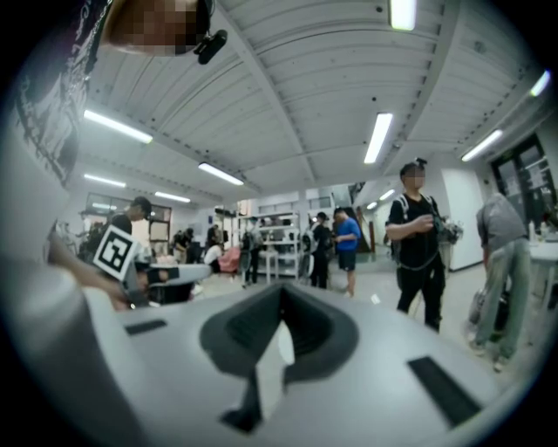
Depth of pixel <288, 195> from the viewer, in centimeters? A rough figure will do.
577 cm
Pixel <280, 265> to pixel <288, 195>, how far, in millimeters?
3082 mm
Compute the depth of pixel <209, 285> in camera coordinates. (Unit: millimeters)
2806 mm
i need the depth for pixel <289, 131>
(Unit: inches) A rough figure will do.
68 in
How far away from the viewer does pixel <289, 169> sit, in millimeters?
3383 mm
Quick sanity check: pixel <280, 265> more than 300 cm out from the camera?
yes
